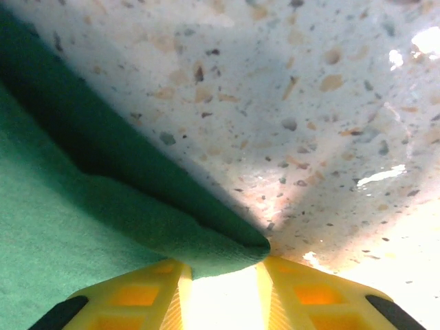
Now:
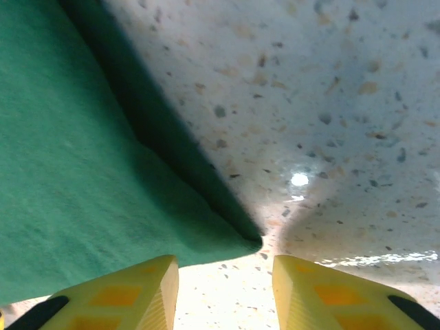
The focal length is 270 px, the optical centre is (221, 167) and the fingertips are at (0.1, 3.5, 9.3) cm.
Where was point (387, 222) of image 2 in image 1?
[379, 215]
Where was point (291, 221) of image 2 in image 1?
[277, 232]
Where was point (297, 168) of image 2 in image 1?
[271, 182]
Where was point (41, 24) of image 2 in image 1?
out of view
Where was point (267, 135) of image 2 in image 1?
[229, 154]
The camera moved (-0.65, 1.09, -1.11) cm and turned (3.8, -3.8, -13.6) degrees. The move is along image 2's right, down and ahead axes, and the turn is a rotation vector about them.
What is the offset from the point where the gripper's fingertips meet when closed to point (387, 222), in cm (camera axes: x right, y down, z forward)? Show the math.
Match in image 1: (379, 215)
Lens distortion: small
Without the rotation = (379, 215) rotated by (-3.8, 3.8, 13.6) degrees = (388, 276)
Parallax in y = 276 - 222 = 54 px
Pixels from centre = 276 - 167 = 109 px
Depth = (focal length · move down - pixels from centre · move ahead) / parallax = (270 · 1.09 - 109 · (-1.11)) / 54 = (294.3 - (-120.99)) / 54 = 415.29 / 54 = 7.7 cm
Right of the camera = (x - centre x) · depth / focal length = (387 - 221) · 7.7 / 270 = 4.7 cm
Down from the camera = (y - centre y) · depth / focal length = (222 - 167) · 7.7 / 270 = 1.6 cm
From the fingertips = (right, down, depth) - fingertips = (4.7, 1.6, 7.7) - (0.1, 3.5, 9.3) = (4.6, -1.9, -1.6) cm
Between the fingers? no
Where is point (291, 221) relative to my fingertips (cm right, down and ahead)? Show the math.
Match in image 1: (277, 232)
Lens distortion: small
Without the rotation = (277, 232) rotated by (-3.8, 3.8, 13.6) degrees = (277, 266)
Parallax in y = 266 - 221 = 45 px
Pixels from centre = 266 - 167 = 99 px
Depth = (focal length · move down - pixels from centre · move ahead) / parallax = (270 · 1.09 - 99 · (-1.11)) / 45 = (294.3 - (-109.89)) / 45 = 404.19 / 45 = 9.0 cm
Right of the camera = (x - centre x) · depth / focal length = (291 - 221) · 9.0 / 270 = 2.3 cm
Down from the camera = (y - centre y) · depth / focal length = (221 - 167) · 9.0 / 270 = 1.8 cm
From the fingertips = (right, down, depth) - fingertips = (2.3, 1.8, 9.0) - (0.1, 3.5, 9.3) = (2.2, -1.7, -0.3) cm
Between the fingers? maybe
